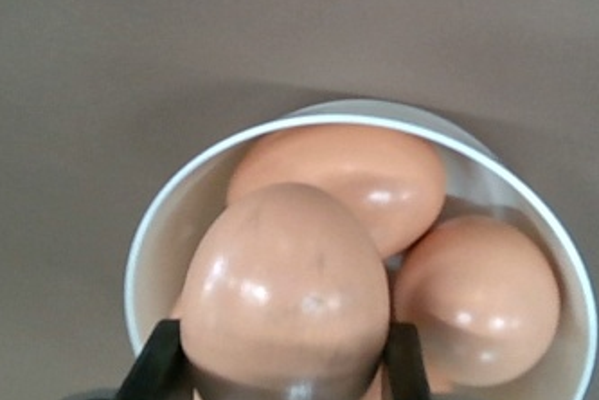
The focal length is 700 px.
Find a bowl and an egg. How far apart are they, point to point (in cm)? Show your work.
Bowl: at (544, 397), depth: about 18.0 cm
Egg: at (285, 303), depth: about 14.1 cm
Difference in the image plane: about 7.4 cm
Depth difference = 18.0 - 14.1 = 3.9 cm
Distance = sqrt(difference in the image plane^2 + depth difference^2) = sqrt(7.4^2 + 3.9^2) = 8.4 cm
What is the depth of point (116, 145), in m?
0.22
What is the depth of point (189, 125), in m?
0.21
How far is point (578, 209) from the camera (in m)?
0.20
